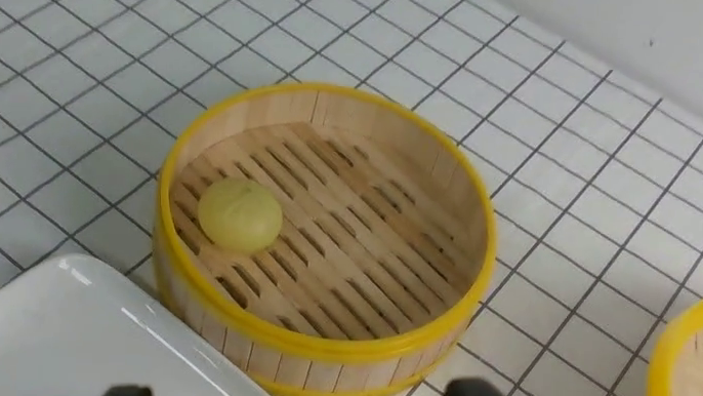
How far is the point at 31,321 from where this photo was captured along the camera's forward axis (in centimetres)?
57.1

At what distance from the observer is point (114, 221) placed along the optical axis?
0.644 meters

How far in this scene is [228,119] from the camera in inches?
25.45

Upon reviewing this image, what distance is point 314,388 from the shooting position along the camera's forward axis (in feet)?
1.852

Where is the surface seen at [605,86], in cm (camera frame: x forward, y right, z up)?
(84.0, 21.9, 9.7)

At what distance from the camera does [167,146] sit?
0.700 meters

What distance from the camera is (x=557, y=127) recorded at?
0.794 meters

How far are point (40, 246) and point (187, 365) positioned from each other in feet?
0.456

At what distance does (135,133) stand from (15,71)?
117 millimetres

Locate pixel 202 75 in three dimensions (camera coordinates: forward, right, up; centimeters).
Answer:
(75.9, -12.3, 10.1)

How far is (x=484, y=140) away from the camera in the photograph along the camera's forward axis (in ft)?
2.524

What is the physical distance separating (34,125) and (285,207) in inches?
8.31

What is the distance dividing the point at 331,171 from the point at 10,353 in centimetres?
25.3

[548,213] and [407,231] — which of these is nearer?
[407,231]

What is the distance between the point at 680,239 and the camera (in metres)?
0.733

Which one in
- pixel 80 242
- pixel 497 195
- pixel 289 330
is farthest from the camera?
pixel 497 195

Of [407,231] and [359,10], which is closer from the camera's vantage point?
[407,231]

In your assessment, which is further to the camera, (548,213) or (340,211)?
(548,213)

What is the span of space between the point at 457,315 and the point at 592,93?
34.0 cm

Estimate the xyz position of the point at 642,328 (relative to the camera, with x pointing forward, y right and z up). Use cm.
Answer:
(66.9, 20.0, -9.1)

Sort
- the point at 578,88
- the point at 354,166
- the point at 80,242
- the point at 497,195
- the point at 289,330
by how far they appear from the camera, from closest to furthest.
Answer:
the point at 289,330
the point at 80,242
the point at 354,166
the point at 497,195
the point at 578,88

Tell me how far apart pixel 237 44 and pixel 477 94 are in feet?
0.683

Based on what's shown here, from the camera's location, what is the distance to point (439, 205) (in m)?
0.659
